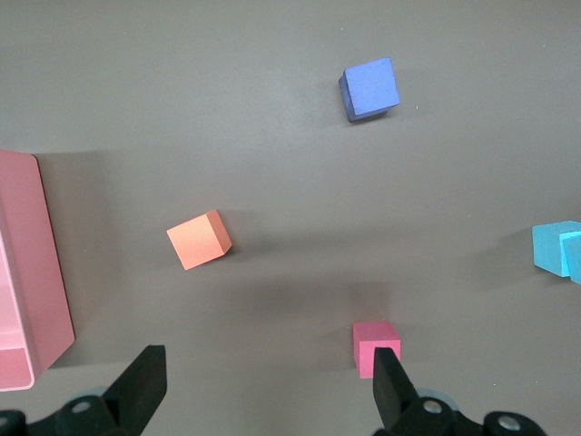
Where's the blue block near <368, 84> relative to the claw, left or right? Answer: Right
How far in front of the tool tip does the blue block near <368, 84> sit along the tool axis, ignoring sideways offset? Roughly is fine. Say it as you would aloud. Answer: Thirty centimetres
